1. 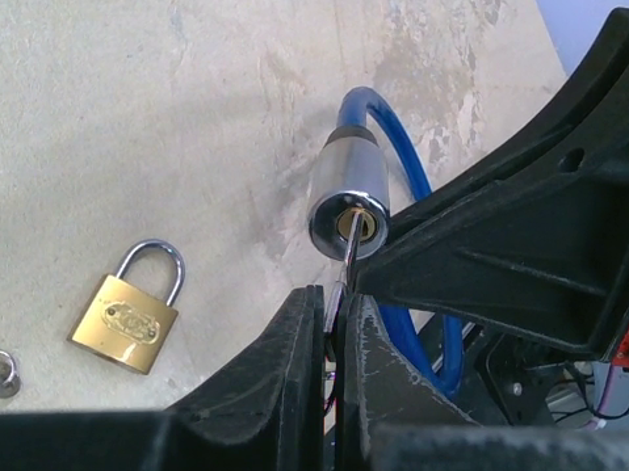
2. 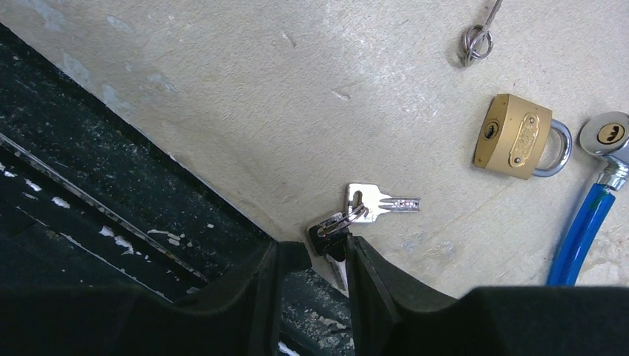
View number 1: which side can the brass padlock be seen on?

Left.

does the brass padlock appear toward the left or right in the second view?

Right.

